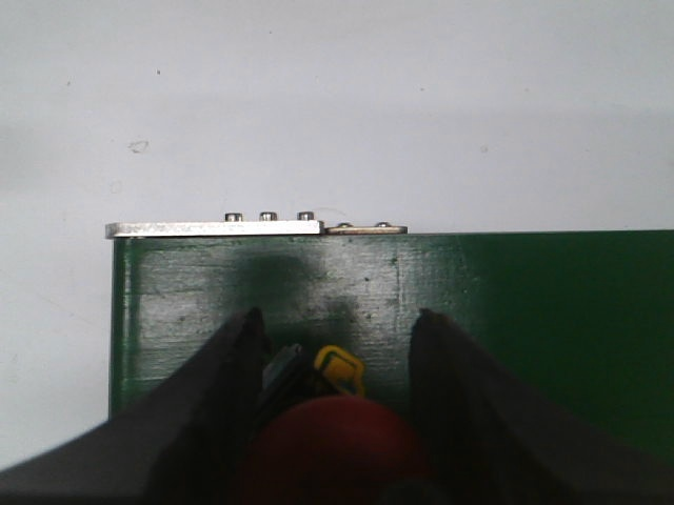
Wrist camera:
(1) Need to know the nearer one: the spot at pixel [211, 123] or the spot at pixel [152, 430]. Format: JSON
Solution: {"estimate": "spot at pixel [152, 430]"}
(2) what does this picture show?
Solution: a close-up from a gripper camera of a dark green panel with metal plates along its edge, against a white surface, with a blurry red object between the dark gripper fingers.
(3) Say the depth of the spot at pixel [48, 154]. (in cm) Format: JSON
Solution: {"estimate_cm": 26}
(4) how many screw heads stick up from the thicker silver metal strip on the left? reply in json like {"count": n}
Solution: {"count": 3}
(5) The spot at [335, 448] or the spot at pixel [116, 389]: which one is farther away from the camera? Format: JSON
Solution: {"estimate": "spot at pixel [116, 389]"}
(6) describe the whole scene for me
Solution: a dark green panel or box sits against a plain white surface with a few small marks on it. metal plates with screws run along part of the green thing's top edge. at the bottom, two blurry dark gripper fingers frame a rounded red object, with something yellow and black just beyond it.
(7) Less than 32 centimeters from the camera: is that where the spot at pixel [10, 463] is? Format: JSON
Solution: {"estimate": true}
